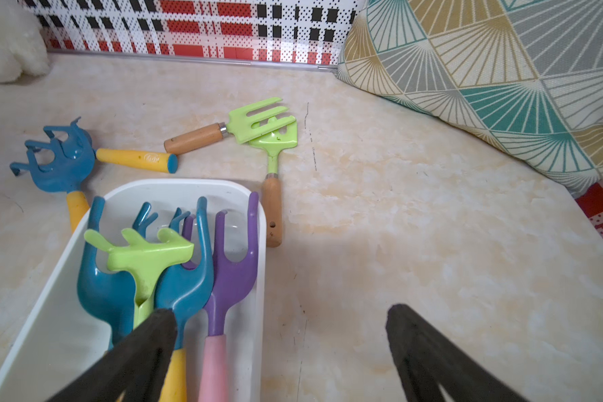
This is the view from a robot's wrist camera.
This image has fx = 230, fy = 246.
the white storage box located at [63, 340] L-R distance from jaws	17 cm to the left
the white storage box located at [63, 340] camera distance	18 cm
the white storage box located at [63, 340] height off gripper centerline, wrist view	9 cm down
